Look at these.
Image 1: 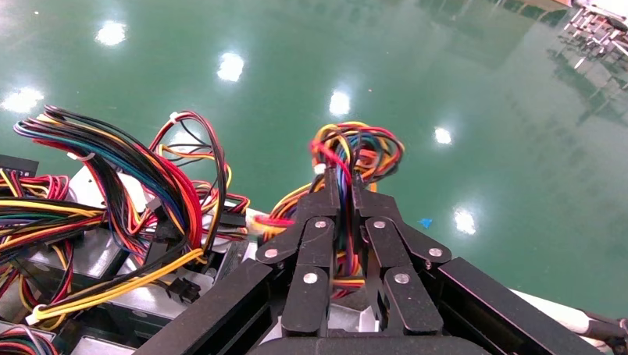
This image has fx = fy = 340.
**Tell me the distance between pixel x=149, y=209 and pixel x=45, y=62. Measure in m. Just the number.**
1.90

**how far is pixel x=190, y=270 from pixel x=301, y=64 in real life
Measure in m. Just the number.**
2.24

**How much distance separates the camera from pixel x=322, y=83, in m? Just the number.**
2.24

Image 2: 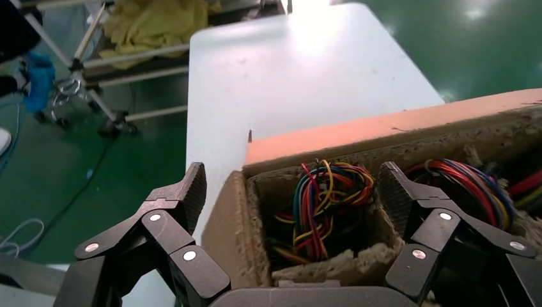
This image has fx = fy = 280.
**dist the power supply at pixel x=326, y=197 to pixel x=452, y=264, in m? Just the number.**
0.12

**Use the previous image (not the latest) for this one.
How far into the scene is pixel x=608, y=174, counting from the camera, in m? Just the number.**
2.61

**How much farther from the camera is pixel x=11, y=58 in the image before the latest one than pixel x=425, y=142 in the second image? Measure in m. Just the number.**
1.34

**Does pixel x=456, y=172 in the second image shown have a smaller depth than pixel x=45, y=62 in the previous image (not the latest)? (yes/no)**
yes

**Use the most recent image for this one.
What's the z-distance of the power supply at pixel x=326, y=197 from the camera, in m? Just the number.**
0.22

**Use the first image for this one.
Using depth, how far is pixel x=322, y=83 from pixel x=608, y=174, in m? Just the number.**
2.36

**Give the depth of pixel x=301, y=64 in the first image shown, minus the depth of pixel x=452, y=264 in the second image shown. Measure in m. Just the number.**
2.22

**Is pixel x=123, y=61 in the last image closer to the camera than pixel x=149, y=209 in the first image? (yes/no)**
no

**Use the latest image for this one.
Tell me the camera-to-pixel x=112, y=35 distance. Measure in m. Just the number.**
1.35

